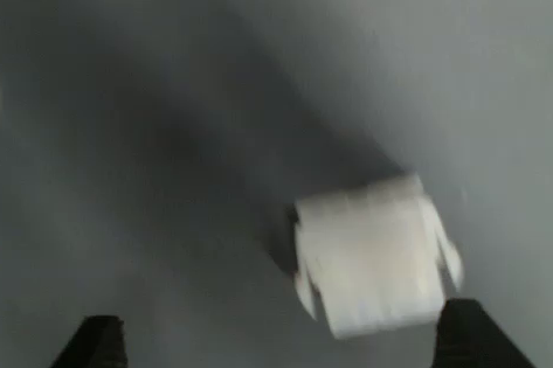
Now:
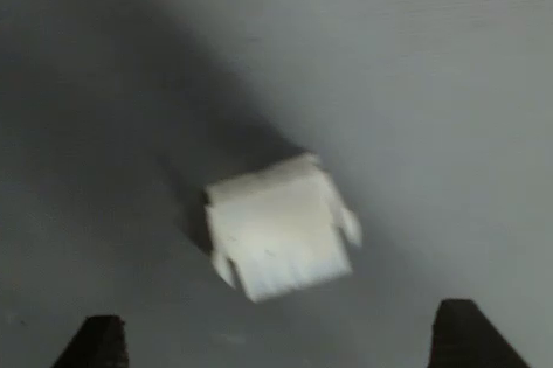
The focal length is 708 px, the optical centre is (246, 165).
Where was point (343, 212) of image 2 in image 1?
[443, 245]
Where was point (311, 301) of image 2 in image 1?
[398, 343]
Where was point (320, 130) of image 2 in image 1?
[430, 151]
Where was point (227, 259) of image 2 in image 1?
[311, 287]
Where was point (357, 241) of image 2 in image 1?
[457, 279]
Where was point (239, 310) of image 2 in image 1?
[316, 343]
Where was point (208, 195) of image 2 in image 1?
[297, 211]
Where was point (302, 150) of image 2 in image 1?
[406, 172]
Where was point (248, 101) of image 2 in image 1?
[351, 111]
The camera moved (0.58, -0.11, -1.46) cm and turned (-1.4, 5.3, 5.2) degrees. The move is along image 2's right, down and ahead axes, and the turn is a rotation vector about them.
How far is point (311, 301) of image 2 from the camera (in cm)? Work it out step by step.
In image 1: (398, 343)
Lens distortion: small
Without the rotation = (398, 343) rotated by (1.4, -5.3, -5.2) degrees = (344, 311)
Disparity in x = 344 - 311 = 33 px
Pixels from centre = 344 - 246 = 98 px
Depth = (focal length · move right - pixels from centre · move ahead) / disparity = (708 · 0.58 - 98 · (-1.46)) / 33 = (410.64 - (-143.08)) / 33 = 553.72 / 33 = 16.8 cm
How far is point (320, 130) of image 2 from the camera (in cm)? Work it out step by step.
In image 1: (430, 151)
Lens distortion: small
Without the rotation = (430, 151) rotated by (1.4, -5.3, -5.2) degrees = (359, 121)
Disparity in x = 359 - 320 = 39 px
Pixels from centre = 359 - 246 = 113 px
Depth = (focal length · move right - pixels from centre · move ahead) / disparity = (708 · 0.58 - 113 · (-1.46)) / 39 = (410.64 - (-164.98)) / 39 = 575.62 / 39 = 14.8 cm
